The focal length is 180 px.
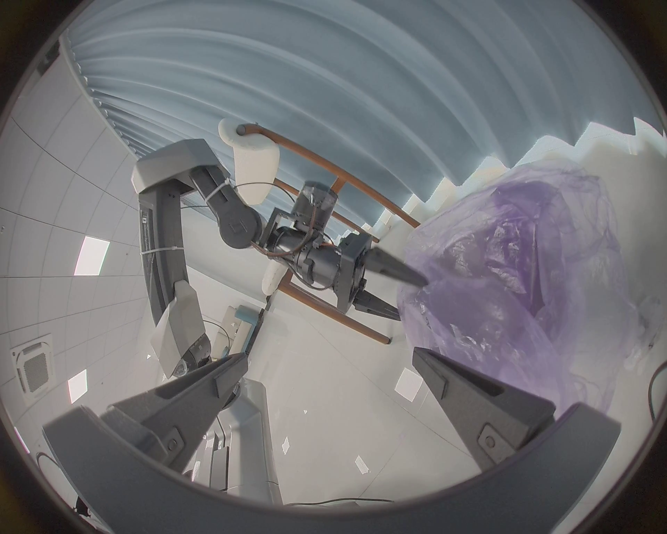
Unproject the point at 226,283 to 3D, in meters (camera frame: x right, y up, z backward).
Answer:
(-2.436, -0.357, -3.761)

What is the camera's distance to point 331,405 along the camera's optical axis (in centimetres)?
64.3

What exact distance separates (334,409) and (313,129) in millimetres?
1136

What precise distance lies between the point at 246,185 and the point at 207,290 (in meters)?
3.974

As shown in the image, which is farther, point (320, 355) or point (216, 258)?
point (216, 258)

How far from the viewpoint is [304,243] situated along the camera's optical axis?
22.6cm

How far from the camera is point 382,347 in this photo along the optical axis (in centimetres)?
58.7

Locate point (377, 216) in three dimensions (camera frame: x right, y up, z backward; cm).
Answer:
(26.0, 29.5, -100.4)

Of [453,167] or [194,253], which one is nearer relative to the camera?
[453,167]

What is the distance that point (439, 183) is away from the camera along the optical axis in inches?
24.62

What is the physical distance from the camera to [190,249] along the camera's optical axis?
136.00 inches

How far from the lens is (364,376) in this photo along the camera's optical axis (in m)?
0.585

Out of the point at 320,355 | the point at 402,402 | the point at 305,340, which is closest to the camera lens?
the point at 402,402

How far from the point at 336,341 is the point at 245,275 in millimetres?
3602

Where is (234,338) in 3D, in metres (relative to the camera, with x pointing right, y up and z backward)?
(-2.219, -1.605, -3.600)

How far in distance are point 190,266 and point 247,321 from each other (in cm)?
185.8

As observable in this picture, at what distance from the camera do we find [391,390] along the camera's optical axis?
458 mm

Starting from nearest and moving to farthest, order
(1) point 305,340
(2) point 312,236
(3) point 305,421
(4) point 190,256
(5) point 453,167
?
(2) point 312,236
(5) point 453,167
(3) point 305,421
(1) point 305,340
(4) point 190,256

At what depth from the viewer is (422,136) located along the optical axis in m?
0.430

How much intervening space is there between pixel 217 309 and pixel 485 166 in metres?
4.805

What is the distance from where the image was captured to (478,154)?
0.440 metres

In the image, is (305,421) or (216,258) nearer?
(305,421)

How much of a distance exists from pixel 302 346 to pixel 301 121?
133.6 cm
